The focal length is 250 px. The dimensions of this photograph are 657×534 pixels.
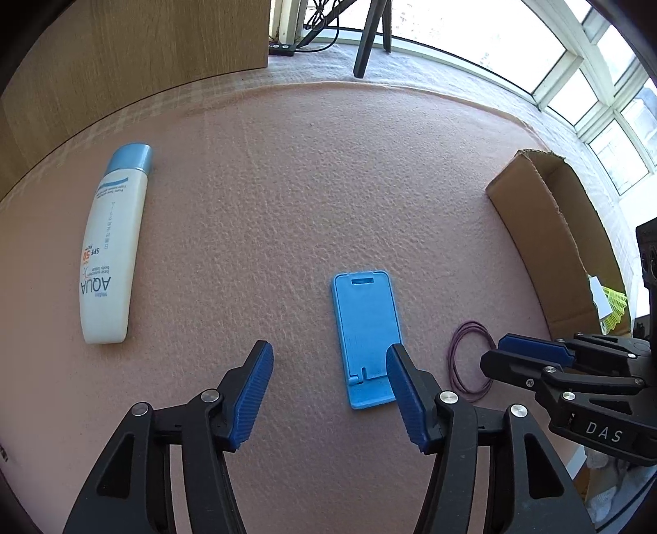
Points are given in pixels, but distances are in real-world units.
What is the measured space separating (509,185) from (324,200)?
0.171 metres

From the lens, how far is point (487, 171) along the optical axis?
0.736 feet

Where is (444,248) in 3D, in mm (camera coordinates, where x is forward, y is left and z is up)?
(174, -85, 24)

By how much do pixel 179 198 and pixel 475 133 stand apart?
1.124ft

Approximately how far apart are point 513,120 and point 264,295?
0.550 meters

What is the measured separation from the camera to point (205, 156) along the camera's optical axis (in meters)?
0.163

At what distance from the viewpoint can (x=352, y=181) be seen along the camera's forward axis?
0.581 ft

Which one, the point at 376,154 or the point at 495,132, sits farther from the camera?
the point at 495,132

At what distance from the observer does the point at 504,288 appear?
0.572 feet

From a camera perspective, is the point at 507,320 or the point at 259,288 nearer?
the point at 259,288

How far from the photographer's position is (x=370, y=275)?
0.150 meters

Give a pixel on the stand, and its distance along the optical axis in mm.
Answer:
(365, 328), 138 mm

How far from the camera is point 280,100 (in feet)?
0.655

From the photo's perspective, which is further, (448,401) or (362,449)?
(362,449)

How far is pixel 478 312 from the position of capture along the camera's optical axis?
0.530 ft

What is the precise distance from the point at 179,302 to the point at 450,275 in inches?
7.01

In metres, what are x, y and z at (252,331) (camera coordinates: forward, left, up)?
(0.131, 0.042, -0.028)

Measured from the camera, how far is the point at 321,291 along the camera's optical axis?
14.6cm

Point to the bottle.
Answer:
[110,246]
